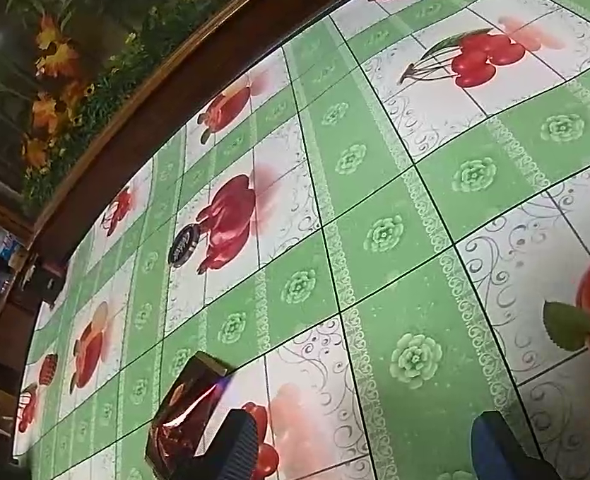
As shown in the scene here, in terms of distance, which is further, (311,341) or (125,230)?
(125,230)

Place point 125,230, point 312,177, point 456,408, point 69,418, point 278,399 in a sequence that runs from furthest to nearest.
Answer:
point 125,230 → point 69,418 → point 312,177 → point 278,399 → point 456,408

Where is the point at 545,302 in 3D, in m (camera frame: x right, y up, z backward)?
(0.089, -0.020, -0.135)

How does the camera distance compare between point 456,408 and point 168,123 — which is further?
point 168,123

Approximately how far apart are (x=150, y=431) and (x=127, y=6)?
45.14 inches

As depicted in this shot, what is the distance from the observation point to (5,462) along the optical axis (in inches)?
14.54

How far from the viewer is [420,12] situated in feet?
1.029

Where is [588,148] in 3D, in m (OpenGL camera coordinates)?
(0.124, 0.045, -0.155)

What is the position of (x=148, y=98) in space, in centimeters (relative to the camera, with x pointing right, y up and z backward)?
(-40.4, 39.1, -110.1)

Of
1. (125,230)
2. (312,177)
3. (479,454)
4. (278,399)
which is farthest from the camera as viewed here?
(125,230)

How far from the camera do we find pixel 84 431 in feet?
1.043

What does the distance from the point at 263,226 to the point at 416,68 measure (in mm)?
146

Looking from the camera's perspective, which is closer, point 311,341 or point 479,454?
point 479,454

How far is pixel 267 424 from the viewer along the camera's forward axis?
0.624 feet

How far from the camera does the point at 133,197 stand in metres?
0.515

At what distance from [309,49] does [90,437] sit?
40.0 centimetres

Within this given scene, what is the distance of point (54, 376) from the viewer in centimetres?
43.4

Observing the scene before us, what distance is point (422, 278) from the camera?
17.8 centimetres

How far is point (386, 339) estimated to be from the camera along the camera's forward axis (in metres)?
0.173

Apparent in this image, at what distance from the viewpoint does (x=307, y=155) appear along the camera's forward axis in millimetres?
292

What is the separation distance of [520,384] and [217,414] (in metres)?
0.154

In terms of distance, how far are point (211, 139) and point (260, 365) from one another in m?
0.281

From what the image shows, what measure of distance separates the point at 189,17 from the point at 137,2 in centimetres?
15.6
